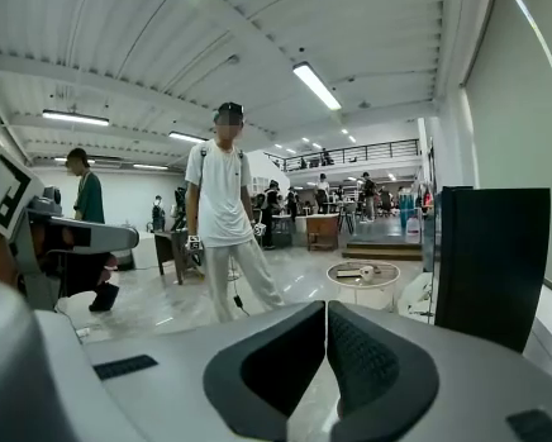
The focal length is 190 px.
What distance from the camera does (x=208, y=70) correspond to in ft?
7.168

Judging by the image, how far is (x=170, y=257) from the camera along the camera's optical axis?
314.3 cm

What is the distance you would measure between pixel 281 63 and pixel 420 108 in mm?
2635

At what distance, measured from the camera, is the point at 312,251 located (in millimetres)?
3946

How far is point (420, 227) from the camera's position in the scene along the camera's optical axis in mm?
2741

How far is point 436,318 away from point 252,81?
10.650 ft

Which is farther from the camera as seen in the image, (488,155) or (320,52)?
(320,52)

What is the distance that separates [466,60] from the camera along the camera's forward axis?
3.205 ft

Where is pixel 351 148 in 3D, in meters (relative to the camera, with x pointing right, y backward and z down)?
(1.836, -4.368, -1.841)

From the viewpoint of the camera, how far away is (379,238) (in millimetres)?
3471

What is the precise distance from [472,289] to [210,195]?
4.592 feet

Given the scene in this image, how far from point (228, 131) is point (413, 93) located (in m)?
3.194

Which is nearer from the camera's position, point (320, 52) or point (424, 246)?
point (320, 52)

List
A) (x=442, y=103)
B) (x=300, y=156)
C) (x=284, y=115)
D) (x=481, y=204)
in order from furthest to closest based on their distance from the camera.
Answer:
(x=300, y=156) → (x=284, y=115) → (x=442, y=103) → (x=481, y=204)

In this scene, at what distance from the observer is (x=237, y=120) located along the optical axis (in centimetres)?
117.9

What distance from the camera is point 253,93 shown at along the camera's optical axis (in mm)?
2783

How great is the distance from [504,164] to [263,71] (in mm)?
2970

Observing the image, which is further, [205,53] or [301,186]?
[301,186]

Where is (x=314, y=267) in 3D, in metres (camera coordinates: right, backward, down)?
(0.586, -2.941, 0.744)

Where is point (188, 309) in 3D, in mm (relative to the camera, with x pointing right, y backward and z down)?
(-956, -1954, 919)

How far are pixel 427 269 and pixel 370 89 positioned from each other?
2922mm

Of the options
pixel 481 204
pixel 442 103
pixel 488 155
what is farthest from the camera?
pixel 442 103

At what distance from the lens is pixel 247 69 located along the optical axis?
218.7 centimetres
